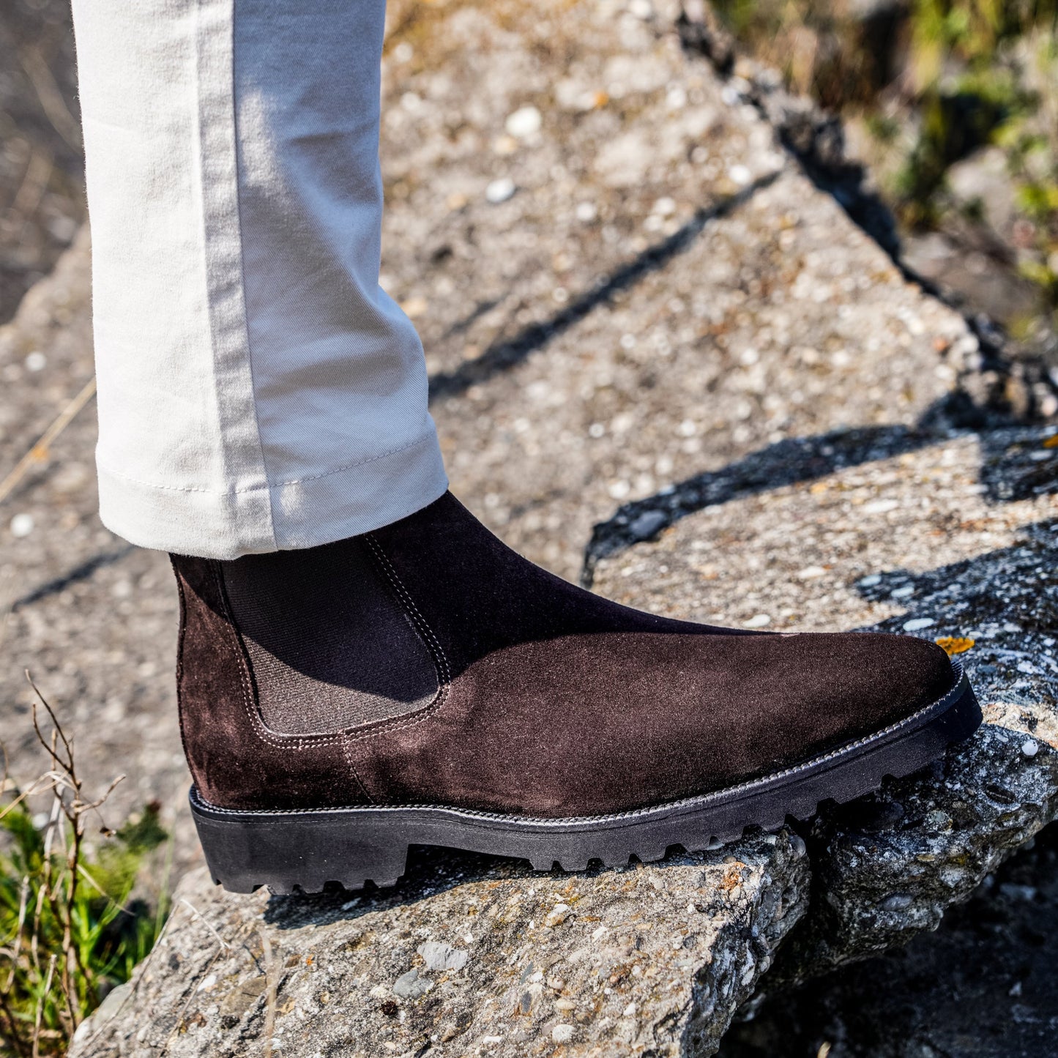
what's the real distance the dark brown suede chelsea boot at pixel (x=510, y=710) to the boot heel at pixel (x=296, y=848)
A) 6.5 cm B) 4.2 cm C) 10.1 cm D) 15.7 cm
C
What's the range from the camera to the boot heel?
A) 54.9 cm B) 30.1 cm
A
What is the distance between the camera and the pant cuff?
A) 80.5 cm B) 48.4 cm
B
What's the z-distance of the dark brown suede chelsea boot from the camera?
A) 53.6 cm B) 75.3 cm C) 27.2 cm D) 38.2 cm
A
Which one is closer to the lens, pixel (x=667, y=659) or pixel (x=198, y=43), in this image?
A) pixel (x=198, y=43) B) pixel (x=667, y=659)
A
At what distance from the camera does the black outsole appear?
A) 32.6 cm B) 86.3 cm C) 53.0 cm D) 20.0 cm
C
At what distance from the camera does the elastic side panel appear?
A) 54.1 cm B) 119.0 cm
A
Give me the depth of pixel (x=836, y=732).
A) 18.0 cm B) 51.5 cm C) 25.6 cm D) 36.3 cm
B
